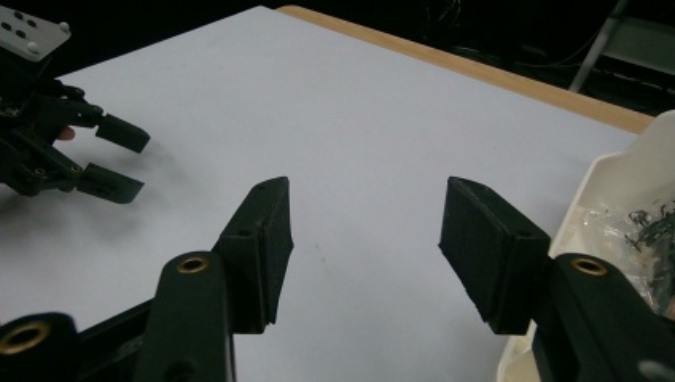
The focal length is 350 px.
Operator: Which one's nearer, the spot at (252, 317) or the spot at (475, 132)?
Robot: The spot at (252, 317).
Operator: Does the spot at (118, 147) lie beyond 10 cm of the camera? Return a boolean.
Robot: True
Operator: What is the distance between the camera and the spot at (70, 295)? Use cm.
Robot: 24.5 cm.
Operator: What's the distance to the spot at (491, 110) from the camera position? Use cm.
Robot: 38.8 cm.
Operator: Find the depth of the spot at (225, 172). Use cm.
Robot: 32.7 cm.
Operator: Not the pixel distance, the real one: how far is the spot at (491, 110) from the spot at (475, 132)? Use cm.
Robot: 4.9 cm.
